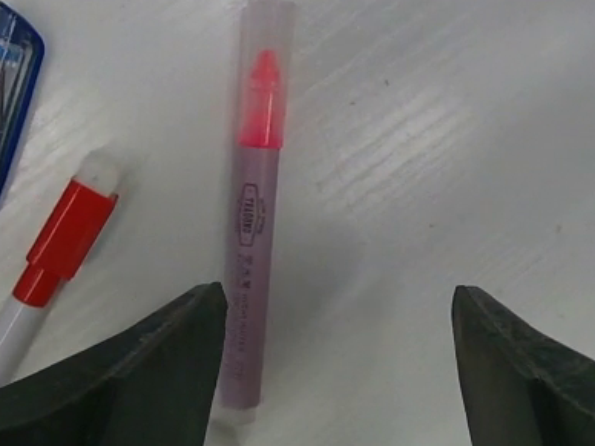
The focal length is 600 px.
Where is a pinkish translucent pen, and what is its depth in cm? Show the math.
Location: (267, 19)
Edge pixels: (232, 206), (274, 210)
Apparent size = sqrt((274 - 232)^2 + (210 - 206)^2) = 42 px
Physical size: about 1.2 cm
Depth = focal length * physical size / apparent size = 600 * 1.2 / 42 = 17.1 cm
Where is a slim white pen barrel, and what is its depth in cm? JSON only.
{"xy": [8, 341], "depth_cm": 15.1}
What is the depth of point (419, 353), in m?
0.198
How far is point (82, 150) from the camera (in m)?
0.154
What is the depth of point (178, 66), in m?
0.157
